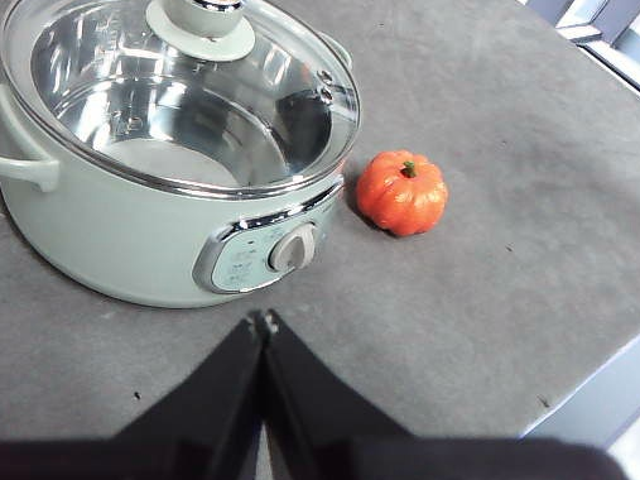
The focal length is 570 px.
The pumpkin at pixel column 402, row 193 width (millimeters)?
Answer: 80
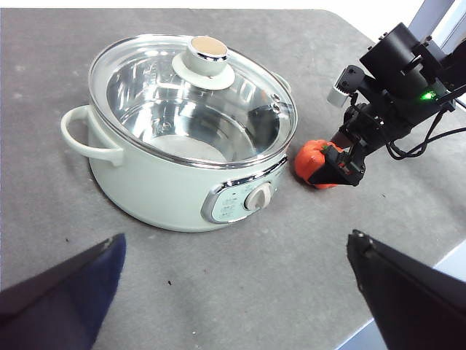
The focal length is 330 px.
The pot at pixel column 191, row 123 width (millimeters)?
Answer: 235
